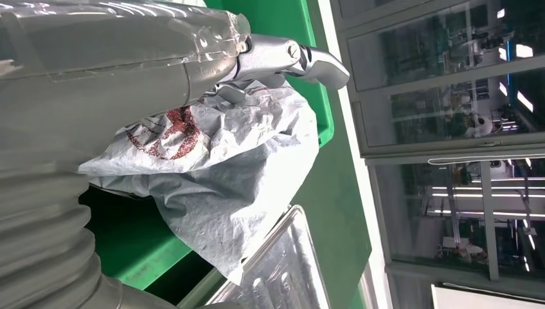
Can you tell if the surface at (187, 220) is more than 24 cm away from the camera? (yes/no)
no
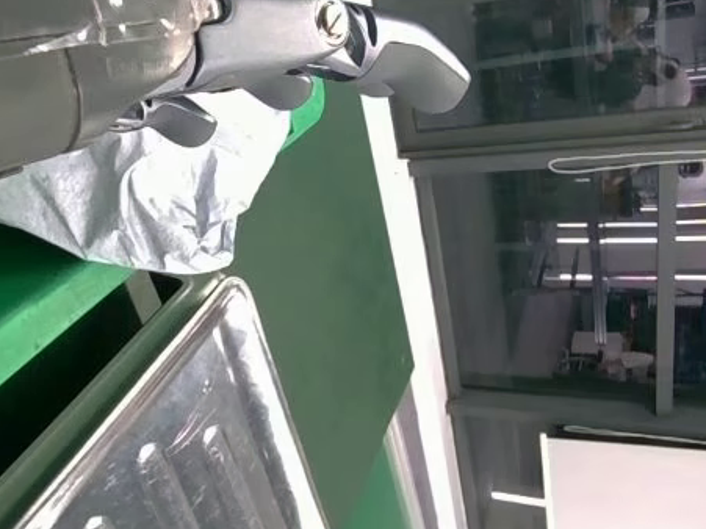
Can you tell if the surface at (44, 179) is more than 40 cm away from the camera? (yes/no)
no
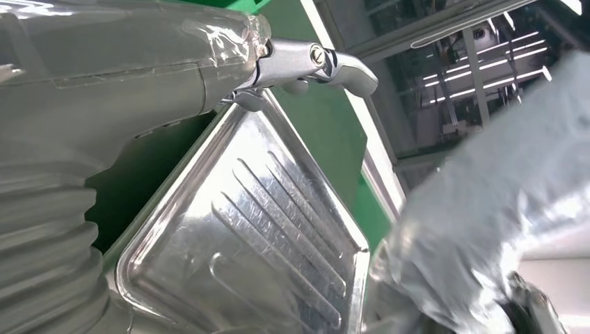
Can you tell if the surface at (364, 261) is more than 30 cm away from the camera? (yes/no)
yes
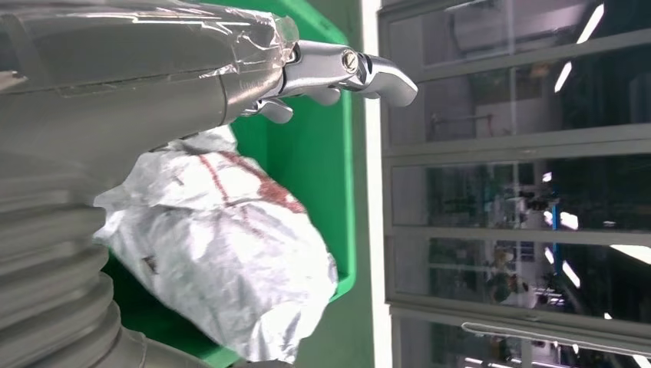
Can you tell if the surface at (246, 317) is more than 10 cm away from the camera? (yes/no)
yes
